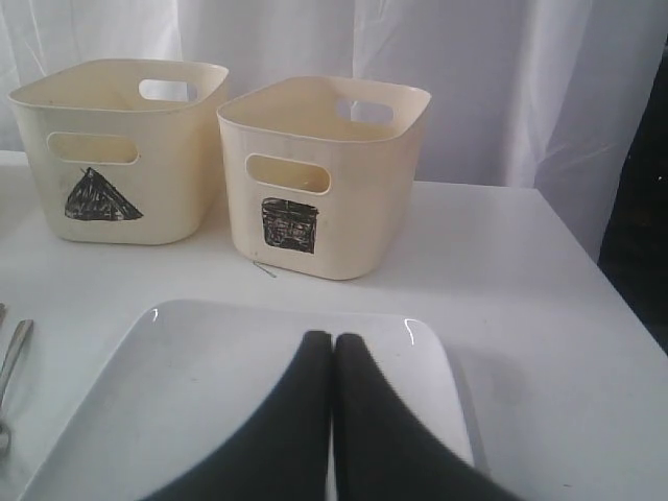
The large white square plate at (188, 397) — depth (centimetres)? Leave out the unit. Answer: 37.1
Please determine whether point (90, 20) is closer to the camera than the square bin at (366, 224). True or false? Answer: false
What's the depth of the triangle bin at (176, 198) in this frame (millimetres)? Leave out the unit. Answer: 523
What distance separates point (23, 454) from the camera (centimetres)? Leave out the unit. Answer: 32.7
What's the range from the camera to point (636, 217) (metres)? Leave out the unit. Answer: 1.011
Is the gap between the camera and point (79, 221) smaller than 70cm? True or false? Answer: true
